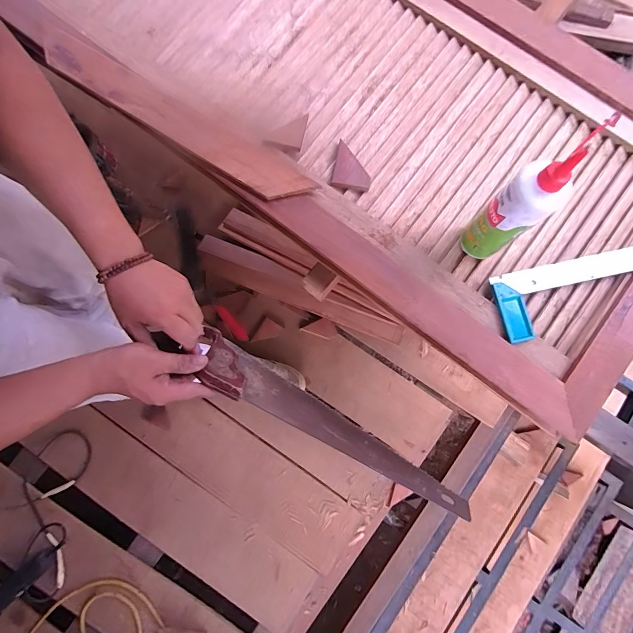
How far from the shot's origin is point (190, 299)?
443mm

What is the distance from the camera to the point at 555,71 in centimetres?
63.3

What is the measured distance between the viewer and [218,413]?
1045mm

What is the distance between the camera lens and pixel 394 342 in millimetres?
1051

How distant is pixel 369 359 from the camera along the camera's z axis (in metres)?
1.055

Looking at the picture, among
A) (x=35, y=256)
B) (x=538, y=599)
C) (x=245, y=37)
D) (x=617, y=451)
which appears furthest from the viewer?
(x=538, y=599)

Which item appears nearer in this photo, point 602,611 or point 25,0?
point 25,0

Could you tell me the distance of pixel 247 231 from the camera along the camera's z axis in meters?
1.091

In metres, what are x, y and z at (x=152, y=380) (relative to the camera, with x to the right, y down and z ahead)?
(-0.188, 0.074, 0.411)

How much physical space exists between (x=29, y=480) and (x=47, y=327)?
776mm

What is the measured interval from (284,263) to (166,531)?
2.709ft

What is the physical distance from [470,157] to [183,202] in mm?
829

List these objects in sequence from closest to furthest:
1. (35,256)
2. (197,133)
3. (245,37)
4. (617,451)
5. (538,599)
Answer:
(35,256)
(197,133)
(245,37)
(617,451)
(538,599)

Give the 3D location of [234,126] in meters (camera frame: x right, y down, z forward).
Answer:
(-0.141, -0.325, 0.615)

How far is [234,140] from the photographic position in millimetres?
596

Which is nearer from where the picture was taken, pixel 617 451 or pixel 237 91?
pixel 237 91

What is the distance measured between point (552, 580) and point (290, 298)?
5.065ft

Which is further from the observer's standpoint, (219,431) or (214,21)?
(219,431)

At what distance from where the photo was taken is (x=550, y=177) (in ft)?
1.325

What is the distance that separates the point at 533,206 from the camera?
422 millimetres

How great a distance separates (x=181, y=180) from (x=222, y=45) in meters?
0.507

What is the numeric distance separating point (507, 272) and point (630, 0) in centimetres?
236.9

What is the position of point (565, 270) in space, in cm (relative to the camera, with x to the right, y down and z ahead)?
(40.3, -7.4, 57.5)
